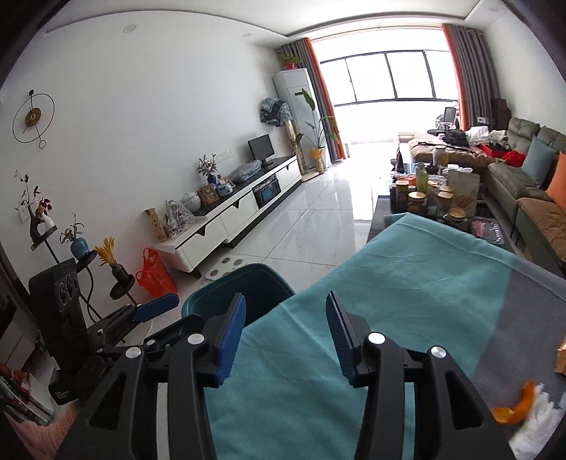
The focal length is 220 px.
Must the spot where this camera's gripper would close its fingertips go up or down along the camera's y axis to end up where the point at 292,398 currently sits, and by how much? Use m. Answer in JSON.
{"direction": "down", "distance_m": 0.101}

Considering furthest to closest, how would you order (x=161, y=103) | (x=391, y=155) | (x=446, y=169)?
(x=391, y=155), (x=161, y=103), (x=446, y=169)

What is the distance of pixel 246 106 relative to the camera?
2.29 metres

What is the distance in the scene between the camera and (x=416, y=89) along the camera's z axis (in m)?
2.90

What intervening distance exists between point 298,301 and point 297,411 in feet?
0.45

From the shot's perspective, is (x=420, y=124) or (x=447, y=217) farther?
(x=420, y=124)

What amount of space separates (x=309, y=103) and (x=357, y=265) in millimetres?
3150

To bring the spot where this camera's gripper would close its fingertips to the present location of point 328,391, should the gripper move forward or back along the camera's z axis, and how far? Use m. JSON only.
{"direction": "forward", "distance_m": 0.028}

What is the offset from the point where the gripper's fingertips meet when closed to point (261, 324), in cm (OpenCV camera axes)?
(-3.0, 5.8, 11.4)

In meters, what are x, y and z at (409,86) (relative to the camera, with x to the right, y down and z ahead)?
(2.481, -3.176, 2.946)

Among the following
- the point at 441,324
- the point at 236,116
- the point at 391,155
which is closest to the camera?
the point at 441,324

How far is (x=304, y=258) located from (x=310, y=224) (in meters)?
0.47

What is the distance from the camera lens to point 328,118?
296.3 cm

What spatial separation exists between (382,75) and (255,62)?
264.1 cm

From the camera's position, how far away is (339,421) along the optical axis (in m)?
0.13

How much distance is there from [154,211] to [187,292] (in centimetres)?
68.8

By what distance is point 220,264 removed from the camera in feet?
5.68

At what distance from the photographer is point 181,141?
1673 millimetres

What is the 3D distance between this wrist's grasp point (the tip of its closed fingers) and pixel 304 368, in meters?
0.10

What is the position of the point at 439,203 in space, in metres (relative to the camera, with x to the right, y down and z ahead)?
(0.644, -0.172, 0.727)

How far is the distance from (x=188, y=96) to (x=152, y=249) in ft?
5.01

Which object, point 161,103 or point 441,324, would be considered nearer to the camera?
point 441,324

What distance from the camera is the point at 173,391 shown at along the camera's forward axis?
0.157 ft

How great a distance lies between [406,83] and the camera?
9.636 ft

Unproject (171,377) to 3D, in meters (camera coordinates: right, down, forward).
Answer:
(-0.037, 0.043, 0.053)

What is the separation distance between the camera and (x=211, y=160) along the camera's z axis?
1918 mm
